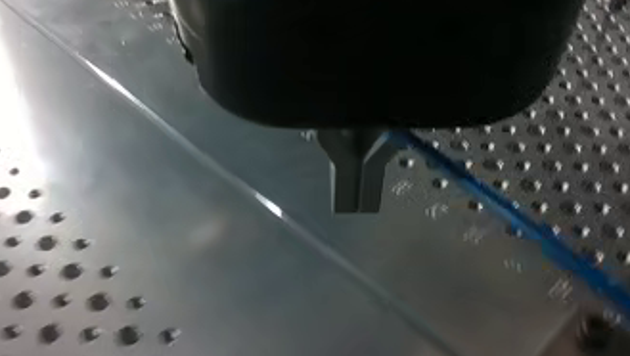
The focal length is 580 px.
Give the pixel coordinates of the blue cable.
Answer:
(558, 251)

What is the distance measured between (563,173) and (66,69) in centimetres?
27.2

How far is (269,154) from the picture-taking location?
285 mm

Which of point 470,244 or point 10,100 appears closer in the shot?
point 470,244

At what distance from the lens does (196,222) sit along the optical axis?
9.87 inches

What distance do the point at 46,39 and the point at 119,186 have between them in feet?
0.477

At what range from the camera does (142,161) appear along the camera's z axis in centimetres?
27.8

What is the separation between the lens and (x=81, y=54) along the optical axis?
0.343m

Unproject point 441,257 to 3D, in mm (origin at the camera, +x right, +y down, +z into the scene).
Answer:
(52, 33, 242)

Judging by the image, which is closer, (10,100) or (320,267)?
(320,267)

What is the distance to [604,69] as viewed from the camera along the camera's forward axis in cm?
35.1

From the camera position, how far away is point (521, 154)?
0.956ft

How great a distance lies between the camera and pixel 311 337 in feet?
0.699

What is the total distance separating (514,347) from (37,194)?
0.209 meters

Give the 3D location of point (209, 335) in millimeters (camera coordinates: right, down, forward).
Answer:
(-38, 58, 212)

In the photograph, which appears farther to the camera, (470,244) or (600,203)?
(600,203)

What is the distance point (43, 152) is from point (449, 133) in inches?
7.92

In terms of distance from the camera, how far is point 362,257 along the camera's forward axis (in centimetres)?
24.0
